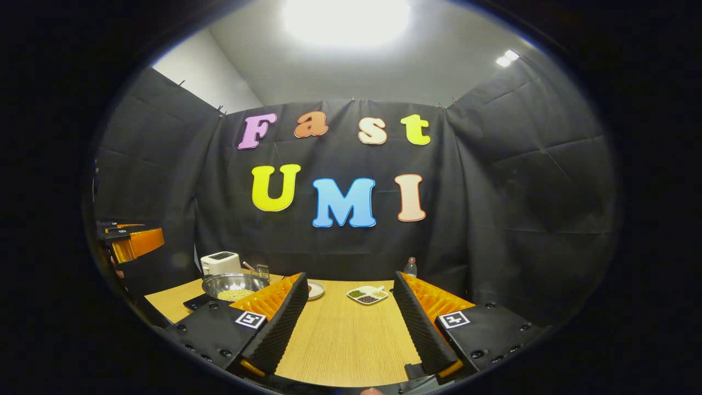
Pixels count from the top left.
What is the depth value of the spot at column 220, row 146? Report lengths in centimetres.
100.0
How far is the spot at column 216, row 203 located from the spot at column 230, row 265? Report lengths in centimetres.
53.2
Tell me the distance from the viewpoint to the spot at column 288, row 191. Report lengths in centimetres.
100.3
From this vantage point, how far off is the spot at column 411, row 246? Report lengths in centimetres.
94.8
